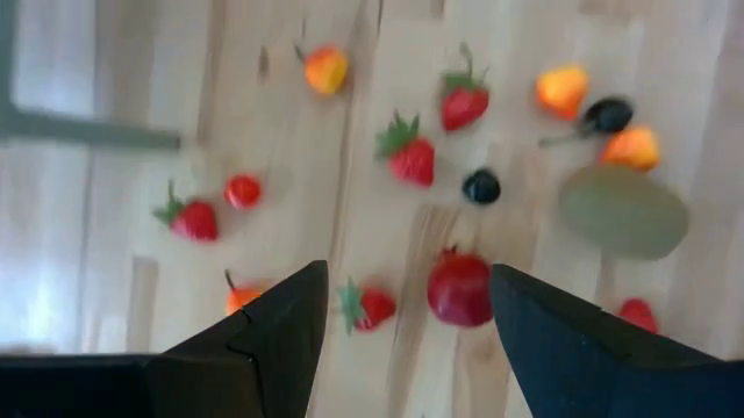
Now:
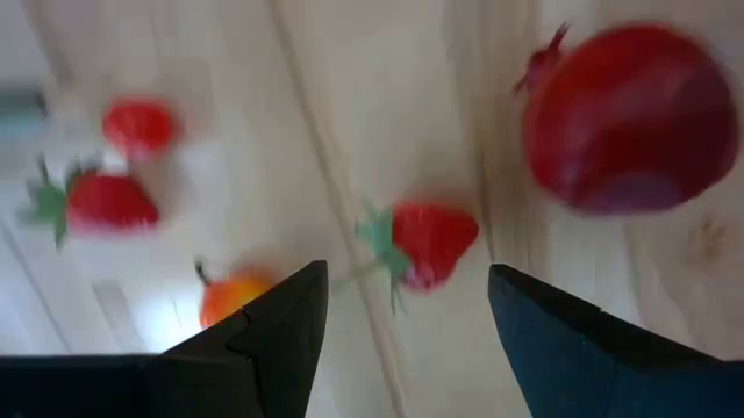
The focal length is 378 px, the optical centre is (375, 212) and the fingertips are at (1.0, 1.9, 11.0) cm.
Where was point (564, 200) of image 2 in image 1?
[435, 313]
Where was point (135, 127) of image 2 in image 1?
[245, 193]
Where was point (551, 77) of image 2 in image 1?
[445, 266]
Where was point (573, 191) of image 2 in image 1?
[440, 311]
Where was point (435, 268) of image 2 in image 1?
[373, 322]
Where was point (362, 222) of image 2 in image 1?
[342, 285]
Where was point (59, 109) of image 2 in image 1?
[190, 156]
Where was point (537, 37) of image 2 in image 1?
[447, 243]
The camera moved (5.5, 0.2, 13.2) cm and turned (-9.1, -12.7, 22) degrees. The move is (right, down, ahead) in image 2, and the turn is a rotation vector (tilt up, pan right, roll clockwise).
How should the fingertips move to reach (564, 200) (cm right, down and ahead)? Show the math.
In image 1: (435, 313)
Lens distortion: small, but the parallax is too slight for a reliable depth
Depth: about 9.5 cm
Right of the camera = (x - centre x) * depth / focal length = (564 - 375) * 9.5 / 378 = 4.8 cm
Down from the camera = (y - centre y) * depth / focal length = (200 - 212) * 9.5 / 378 = -0.3 cm
Offset = (right, down, depth) - fingertips = (4.8, -0.3, 9.5) - (1.0, 1.9, 11.0) = (3.8, -2.2, -1.5) cm
Between the fingers? no
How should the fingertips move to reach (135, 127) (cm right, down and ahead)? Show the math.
In image 1: (245, 193)
Lens distortion: small
Corrected for the turn = (245, 193) rotated by (9.1, 12.7, -22) degrees = (322, 169)
Parallax in x = 322 - 135 = 187 px
Pixels from centre = 322 - 375 = -53 px
Depth = (focal length * move right - pixels from centre * move ahead) / parallax = (378 * 5.5 - (-53) * 13.2) / 187 = (2079 - (-699.6)) / 187 = 2778.6 / 187 = 14.9 cm
Right of the camera = (x - centre x) * depth / focal length = (135 - 375) * 14.9 / 378 = -9.5 cm
Down from the camera = (y - centre y) * depth / focal length = (127 - 212) * 14.9 / 378 = -3.4 cm
Offset = (right, down, depth) - fingertips = (-9.5, -3.4, 14.9) - (1.0, 1.9, 11.0) = (-10.5, -5.3, 3.9) cm
Between the fingers? no
